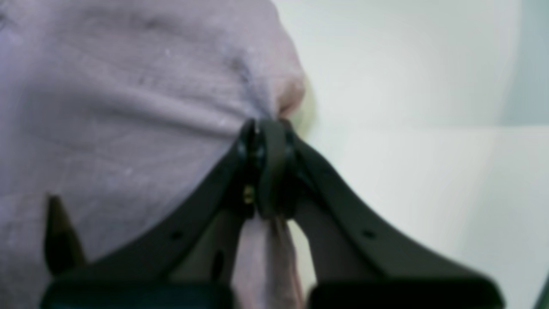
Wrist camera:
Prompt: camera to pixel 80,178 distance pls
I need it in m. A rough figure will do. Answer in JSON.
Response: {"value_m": 0.12}

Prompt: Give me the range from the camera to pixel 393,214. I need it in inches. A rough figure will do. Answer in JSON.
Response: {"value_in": 5}

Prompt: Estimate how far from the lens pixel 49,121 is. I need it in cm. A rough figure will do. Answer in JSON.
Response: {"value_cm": 13}

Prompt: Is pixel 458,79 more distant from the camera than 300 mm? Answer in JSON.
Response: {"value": false}

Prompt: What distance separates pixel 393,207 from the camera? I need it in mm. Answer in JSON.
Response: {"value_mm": 140}

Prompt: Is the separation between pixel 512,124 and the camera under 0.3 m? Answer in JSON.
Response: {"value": true}

